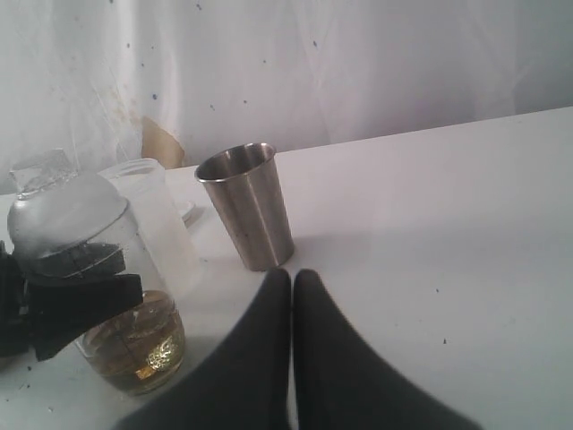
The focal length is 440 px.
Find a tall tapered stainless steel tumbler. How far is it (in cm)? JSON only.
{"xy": [239, 178], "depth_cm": 41.4}
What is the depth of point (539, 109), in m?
0.708
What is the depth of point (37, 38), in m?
0.881
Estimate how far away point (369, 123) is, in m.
0.787
